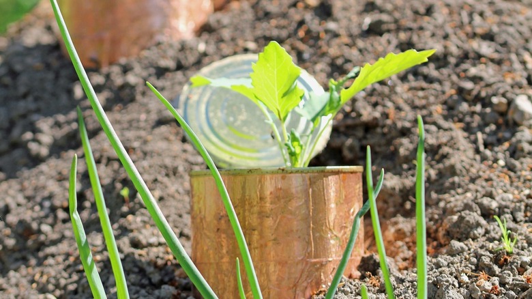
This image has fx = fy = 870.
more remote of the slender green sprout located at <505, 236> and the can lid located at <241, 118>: the can lid
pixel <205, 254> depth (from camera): 19.6 in
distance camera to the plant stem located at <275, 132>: 20.2 in
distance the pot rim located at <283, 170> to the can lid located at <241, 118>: 4.8 in
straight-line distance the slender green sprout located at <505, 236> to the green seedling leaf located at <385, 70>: 4.7 in
